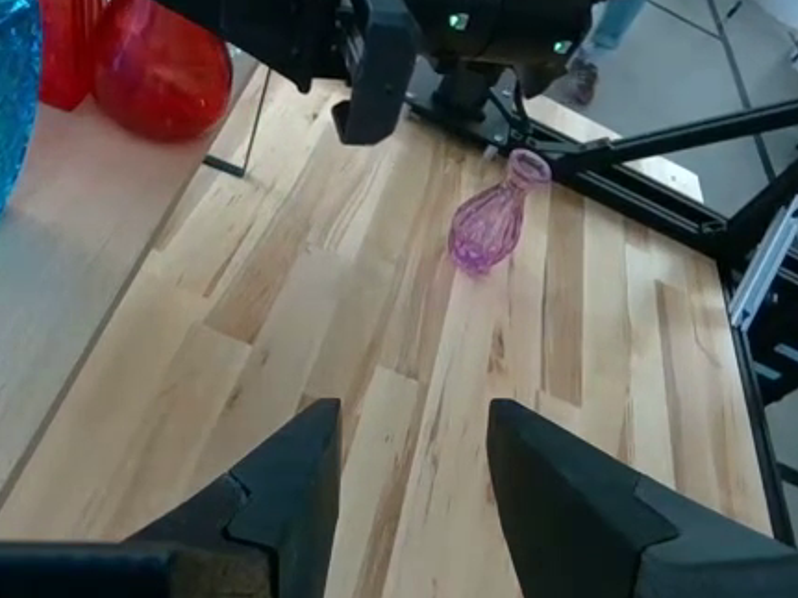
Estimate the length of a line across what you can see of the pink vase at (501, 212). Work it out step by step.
Real size ≈ 11.6 cm
Endpoints: (455, 260), (548, 164)
Size in the image = √((548 - 455)² + (260 - 164)²) = 134 px
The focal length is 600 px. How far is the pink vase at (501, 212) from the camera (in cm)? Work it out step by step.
Distance from the camera = focal length × real size / size in the image = 600 × 11.6 / 134 = 51.9 cm
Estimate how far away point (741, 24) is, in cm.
464.2
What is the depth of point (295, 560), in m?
0.067
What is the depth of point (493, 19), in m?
0.277
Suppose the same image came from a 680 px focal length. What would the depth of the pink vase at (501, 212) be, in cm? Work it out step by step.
Distance from the camera = focal length × real size / size in the image = 680 × 11.6 / 134 = 58.9 cm
